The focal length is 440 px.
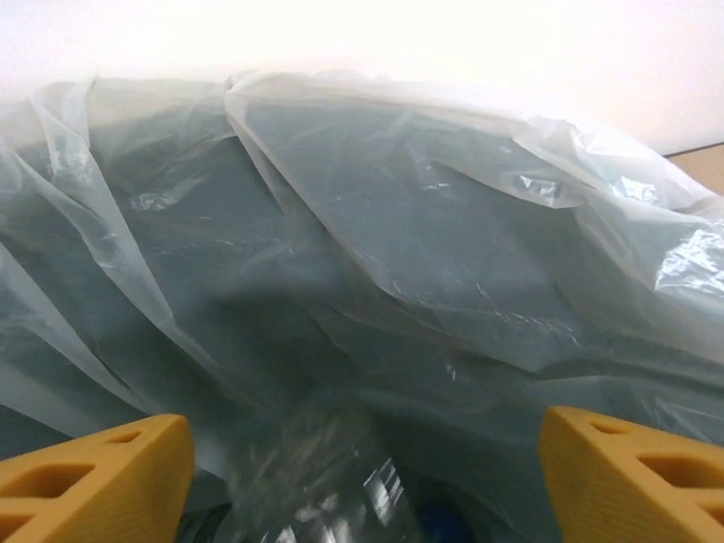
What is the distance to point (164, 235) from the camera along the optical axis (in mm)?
116

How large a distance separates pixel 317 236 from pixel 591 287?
0.070 meters

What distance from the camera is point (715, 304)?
7.6 centimetres

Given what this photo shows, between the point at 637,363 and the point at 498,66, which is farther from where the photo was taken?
the point at 498,66

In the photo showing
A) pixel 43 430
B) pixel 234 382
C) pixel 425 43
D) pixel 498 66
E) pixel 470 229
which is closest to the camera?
pixel 470 229

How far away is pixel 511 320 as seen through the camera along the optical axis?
119 mm

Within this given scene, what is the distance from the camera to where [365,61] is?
314 millimetres

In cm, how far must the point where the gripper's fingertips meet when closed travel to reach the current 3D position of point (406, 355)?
6.0

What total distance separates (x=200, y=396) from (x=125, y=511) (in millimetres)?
95

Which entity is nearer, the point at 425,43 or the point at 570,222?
the point at 570,222

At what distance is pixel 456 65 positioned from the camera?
33.8cm

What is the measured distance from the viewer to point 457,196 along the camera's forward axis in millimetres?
100

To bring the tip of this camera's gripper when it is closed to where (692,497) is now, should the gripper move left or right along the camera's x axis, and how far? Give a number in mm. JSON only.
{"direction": "right", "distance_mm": 43}

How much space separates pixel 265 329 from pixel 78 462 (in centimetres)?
8.6

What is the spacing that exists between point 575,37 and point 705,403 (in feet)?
1.151

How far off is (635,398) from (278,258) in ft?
0.327

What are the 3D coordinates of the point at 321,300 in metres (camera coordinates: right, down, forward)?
(-0.012, 0.010, 0.146)

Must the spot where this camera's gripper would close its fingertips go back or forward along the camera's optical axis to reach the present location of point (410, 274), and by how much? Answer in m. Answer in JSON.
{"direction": "forward", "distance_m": 0.030}

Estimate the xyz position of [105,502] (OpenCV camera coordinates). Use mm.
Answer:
(-38, 35, 66)

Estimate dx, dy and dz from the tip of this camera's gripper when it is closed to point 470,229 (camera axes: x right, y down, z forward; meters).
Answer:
(0.026, -0.044, 0.011)

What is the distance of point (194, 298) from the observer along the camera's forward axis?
13.6 cm

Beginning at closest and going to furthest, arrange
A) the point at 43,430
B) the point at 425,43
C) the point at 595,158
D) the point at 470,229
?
the point at 595,158 → the point at 470,229 → the point at 43,430 → the point at 425,43

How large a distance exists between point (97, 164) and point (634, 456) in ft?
0.390

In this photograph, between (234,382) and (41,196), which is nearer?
(41,196)

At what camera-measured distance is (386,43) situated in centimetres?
30.7

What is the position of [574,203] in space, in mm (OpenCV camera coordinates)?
(43, -13, 87)

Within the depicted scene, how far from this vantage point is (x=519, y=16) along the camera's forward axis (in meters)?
0.320
